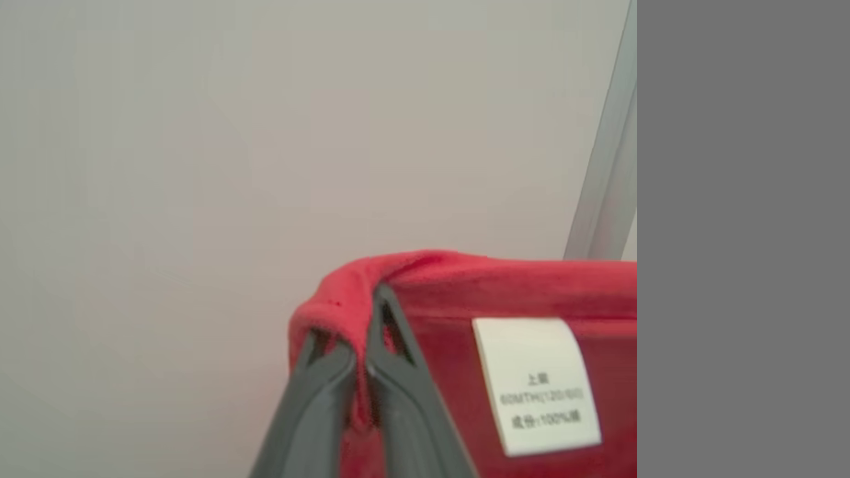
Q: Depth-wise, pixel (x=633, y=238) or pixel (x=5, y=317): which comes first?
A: Pixel (x=5, y=317).
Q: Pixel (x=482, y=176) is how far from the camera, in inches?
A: 13.6 inches.
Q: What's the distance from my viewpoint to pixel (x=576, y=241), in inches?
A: 15.0 inches.
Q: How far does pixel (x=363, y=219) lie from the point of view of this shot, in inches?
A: 13.2 inches.
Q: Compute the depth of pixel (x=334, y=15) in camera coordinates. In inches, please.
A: 11.6 inches.
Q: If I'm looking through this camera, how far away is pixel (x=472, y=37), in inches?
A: 12.4 inches.
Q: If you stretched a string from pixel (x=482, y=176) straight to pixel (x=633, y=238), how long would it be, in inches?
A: 6.7 inches.
